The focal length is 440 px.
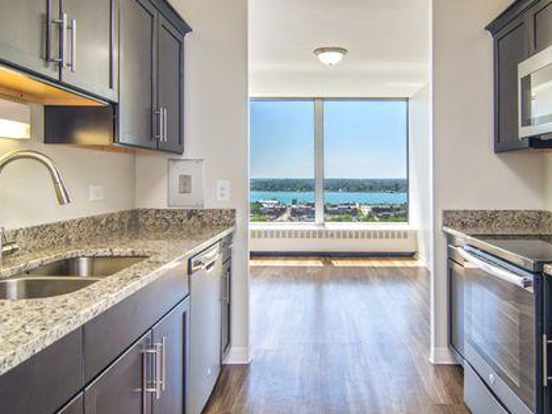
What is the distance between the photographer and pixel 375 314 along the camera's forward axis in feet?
13.7

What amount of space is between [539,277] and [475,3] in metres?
2.14

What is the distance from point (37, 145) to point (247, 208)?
140 cm

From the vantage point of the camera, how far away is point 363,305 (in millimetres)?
4490

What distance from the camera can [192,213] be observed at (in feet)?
10.1

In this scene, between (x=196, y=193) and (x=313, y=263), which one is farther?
(x=313, y=263)

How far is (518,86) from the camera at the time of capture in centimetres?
255

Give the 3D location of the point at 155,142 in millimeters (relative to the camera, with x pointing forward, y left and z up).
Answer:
(2538, 682, 369)

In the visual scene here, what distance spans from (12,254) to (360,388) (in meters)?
2.01

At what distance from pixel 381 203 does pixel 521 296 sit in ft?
18.9

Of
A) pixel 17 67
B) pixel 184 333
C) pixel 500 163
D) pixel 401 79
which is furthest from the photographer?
pixel 401 79

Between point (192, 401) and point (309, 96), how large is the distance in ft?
19.0

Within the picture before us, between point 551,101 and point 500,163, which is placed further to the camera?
point 500,163

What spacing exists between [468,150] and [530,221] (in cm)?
63

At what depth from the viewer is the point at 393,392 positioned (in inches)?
105

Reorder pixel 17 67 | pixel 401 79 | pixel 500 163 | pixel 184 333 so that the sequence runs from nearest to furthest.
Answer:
pixel 17 67 → pixel 184 333 → pixel 500 163 → pixel 401 79

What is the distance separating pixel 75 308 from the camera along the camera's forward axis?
3.66 ft

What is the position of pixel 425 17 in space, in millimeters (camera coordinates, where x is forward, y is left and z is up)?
(3660, -1272, 1612)

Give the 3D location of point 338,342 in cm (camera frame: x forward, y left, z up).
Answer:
(347, -49, -105)

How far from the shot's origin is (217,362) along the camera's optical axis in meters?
2.72

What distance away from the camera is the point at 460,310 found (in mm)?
2717

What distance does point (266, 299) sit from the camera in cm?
476

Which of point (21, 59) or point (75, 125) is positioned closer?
point (21, 59)
